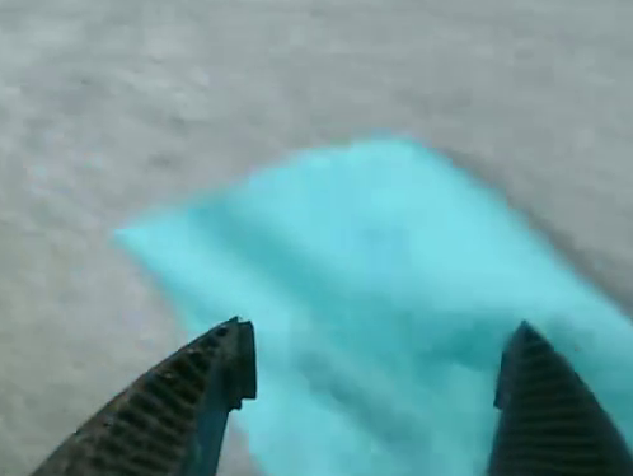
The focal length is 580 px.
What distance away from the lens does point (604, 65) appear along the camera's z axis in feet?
0.584

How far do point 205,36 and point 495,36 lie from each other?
90mm

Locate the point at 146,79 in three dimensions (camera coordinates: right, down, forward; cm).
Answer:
(-5.4, -5.0, 18.2)

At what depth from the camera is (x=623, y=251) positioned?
17.7 cm

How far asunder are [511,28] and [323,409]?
0.128 metres

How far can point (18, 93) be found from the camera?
0.610 feet

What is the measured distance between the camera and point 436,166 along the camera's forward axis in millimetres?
171

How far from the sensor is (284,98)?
183 millimetres

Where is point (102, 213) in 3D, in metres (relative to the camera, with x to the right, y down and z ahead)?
(-0.069, -0.008, 0.183)

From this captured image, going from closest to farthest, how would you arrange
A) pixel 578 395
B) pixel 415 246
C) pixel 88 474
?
pixel 88 474 < pixel 578 395 < pixel 415 246

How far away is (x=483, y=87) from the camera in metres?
0.182

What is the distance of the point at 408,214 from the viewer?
0.559 ft

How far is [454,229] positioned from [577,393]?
0.227 ft

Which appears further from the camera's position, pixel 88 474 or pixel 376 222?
pixel 376 222

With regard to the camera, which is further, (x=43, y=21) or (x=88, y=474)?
(x=43, y=21)

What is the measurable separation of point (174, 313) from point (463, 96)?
113 mm

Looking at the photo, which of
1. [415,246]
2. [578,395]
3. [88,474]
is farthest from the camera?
[415,246]

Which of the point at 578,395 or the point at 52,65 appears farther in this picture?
the point at 52,65

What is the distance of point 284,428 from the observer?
17.2cm

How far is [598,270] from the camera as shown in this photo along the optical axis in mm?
178

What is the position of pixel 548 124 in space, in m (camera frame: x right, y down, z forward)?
(0.070, -0.034, 0.180)

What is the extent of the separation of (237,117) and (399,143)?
51 millimetres

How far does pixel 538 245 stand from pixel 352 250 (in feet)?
0.169
